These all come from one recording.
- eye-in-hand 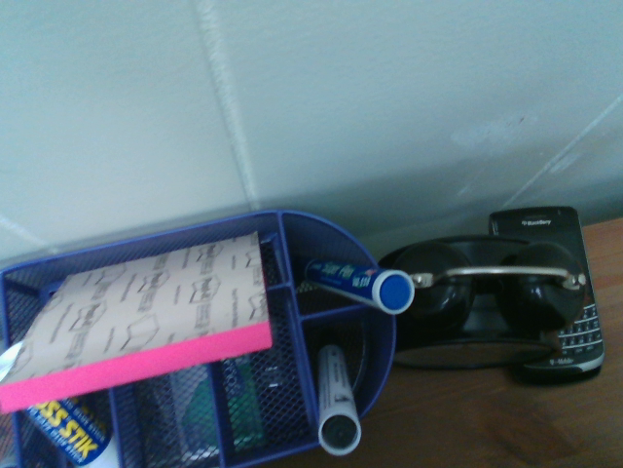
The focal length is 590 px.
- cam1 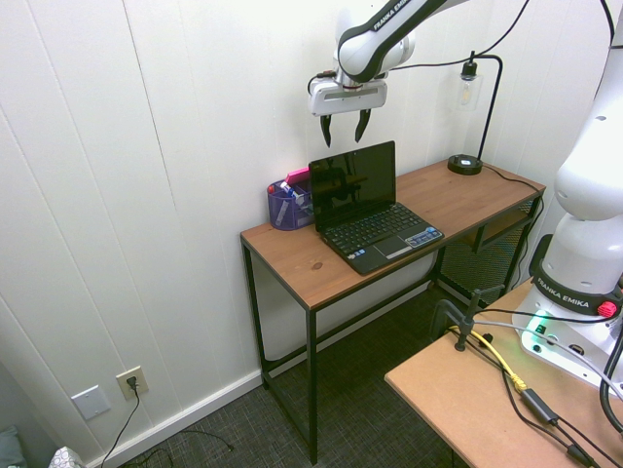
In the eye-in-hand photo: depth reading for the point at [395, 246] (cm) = 47.0
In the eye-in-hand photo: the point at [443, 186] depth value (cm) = 36.0
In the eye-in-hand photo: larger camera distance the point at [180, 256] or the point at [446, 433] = point at [446, 433]
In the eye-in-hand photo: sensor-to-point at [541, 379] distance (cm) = 38.3
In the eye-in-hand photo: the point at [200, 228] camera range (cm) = 30.6
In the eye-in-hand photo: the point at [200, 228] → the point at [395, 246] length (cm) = 20.6
